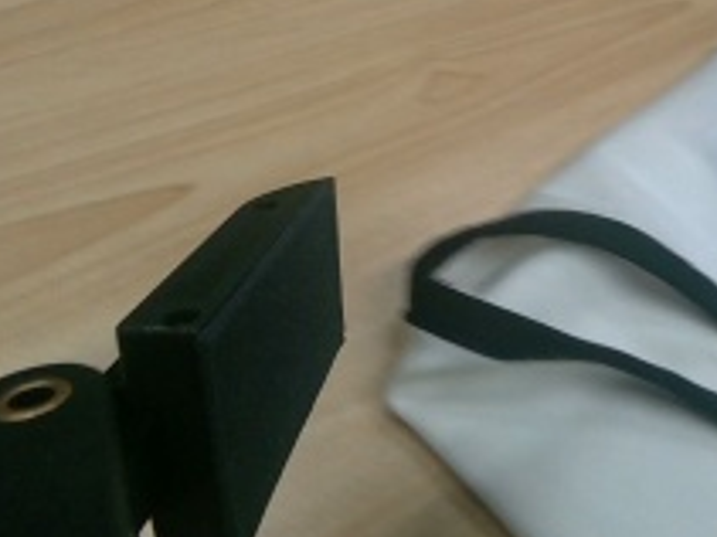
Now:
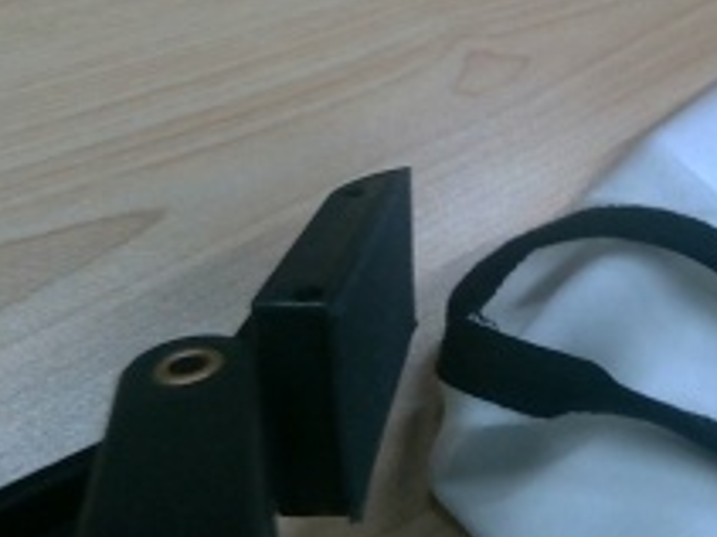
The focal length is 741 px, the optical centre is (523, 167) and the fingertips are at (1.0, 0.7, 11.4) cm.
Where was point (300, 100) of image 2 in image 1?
[299, 107]
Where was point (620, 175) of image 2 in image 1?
[554, 177]
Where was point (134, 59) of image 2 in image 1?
[174, 80]
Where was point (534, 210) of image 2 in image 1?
[486, 189]
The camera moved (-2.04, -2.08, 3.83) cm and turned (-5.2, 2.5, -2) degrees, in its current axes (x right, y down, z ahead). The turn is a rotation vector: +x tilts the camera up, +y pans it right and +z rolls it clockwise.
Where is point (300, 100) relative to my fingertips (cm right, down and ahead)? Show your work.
In image 1: (299, 107)
Lens distortion: small
With the camera's turn undone = (299, 107) rotated by (5.2, -2.5, 2) degrees = (264, 29)
Disparity in y = 29 − 100 = -71 px
Pixels from centre = 29 − 167 = -138 px
Depth = (focal length × move down − pixels from centre × move ahead) / disparity = (741 × (-2.08) − (-138) × 3.83) / (-71) = (-1541.28 − (-528.54)) / (-71) = -1012.74 / (-71) = 14.3 cm
Right of the camera = (x − centre x) × depth / focal length = (300 − 523) × 14.3 / 741 = -4.3 cm
Down from the camera = (y − centre y) × depth / focal length = (100 − 167) × 14.3 / 741 = -1.3 cm
From the fingertips = (right, down, depth) − fingertips = (-4.3, -1.3, 14.3) − (1.0, 0.7, 11.4) = (-5.3, -2.0, 2.9) cm
Would the fingertips close on that exact spot? no
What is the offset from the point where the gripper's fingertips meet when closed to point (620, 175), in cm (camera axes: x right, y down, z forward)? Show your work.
In image 1: (554, 177)
Lens distortion: small
With the camera's turn undone = (554, 177) rotated by (5.2, -2.5, 2) degrees = (522, 110)
Disparity in x = 522 − 620 = -98 px
Pixels from centre = 522 − 523 = -1 px
Depth = (focal length × move right − pixels from centre × move ahead) / disparity = (741 × (-2.04) − (-1) × 3.83) / (-98) = (-1511.64 − (-3.83)) / (-98) = -1507.81 / (-98) = 15.4 cm
Right of the camera = (x − centre x) × depth / focal length = (620 − 523) × 15.4 / 741 = 2.0 cm
Down from the camera = (y − centre y) × depth / focal length = (175 − 167) × 15.4 / 741 = 0.2 cm
From the fingertips = (right, down, depth) − fingertips = (2.0, 0.2, 15.4) − (1.0, 0.7, 11.4) = (1.0, -0.5, 4.0) cm
Would the fingertips close on that exact spot? no
